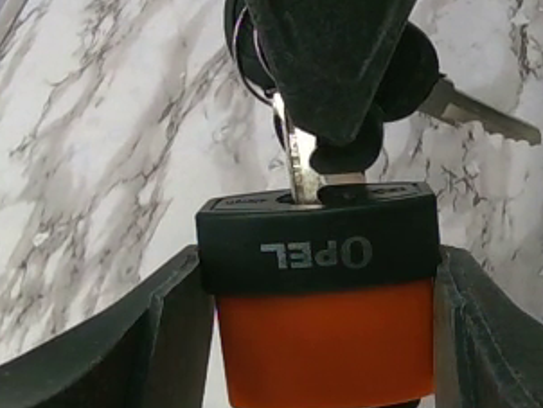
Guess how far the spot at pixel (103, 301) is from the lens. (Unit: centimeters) 36.4 centimeters
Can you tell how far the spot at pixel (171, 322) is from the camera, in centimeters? 11.0 centimeters
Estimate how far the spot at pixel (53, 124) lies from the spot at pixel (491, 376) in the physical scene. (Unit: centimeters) 41.9 centimeters
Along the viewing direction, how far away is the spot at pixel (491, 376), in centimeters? 7.9 centimeters
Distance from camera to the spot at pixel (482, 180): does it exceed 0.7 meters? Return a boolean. false
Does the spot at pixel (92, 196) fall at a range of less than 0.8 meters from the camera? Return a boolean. true
